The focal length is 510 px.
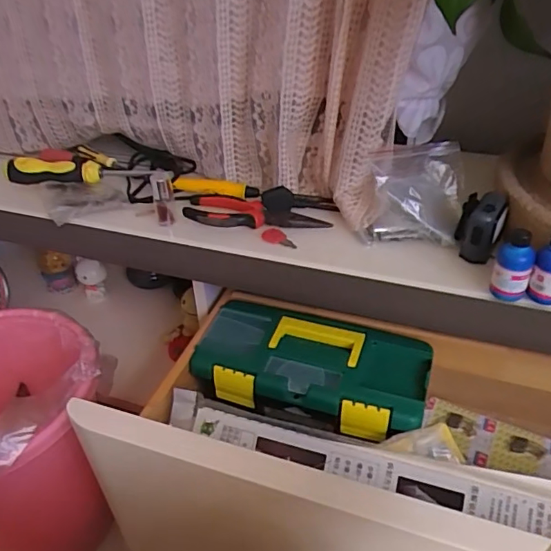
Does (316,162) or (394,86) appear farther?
(316,162)

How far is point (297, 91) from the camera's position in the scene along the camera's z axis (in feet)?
1.717

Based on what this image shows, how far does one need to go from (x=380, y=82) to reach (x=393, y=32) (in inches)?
1.76

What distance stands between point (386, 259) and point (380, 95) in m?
0.155

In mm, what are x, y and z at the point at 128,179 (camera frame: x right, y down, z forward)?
(-179, -116, 624)

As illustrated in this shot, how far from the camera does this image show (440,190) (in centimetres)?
52.6

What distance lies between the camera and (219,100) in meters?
0.557

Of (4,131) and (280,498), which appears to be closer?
(280,498)

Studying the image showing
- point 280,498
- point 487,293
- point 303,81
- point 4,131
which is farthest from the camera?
point 4,131

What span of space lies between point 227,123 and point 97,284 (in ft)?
1.428

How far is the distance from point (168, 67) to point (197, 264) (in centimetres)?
21.6

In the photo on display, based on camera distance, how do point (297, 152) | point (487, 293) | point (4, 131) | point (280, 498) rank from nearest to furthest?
point (280, 498) < point (487, 293) < point (297, 152) < point (4, 131)

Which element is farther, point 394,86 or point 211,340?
point 211,340

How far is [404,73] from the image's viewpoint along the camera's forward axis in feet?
1.512

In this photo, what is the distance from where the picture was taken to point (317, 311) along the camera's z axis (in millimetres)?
608

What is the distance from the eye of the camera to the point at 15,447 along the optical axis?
495mm

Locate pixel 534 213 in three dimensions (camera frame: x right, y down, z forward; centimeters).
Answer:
(22.3, -5.3, 44.3)

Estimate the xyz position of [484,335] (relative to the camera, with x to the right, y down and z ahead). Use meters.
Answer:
(0.192, 0.056, 0.473)

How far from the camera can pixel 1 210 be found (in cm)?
59.0

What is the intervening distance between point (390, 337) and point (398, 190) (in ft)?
0.590

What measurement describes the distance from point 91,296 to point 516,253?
707 mm

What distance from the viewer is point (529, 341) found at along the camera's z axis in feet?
1.524

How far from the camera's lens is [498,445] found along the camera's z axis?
1.863ft
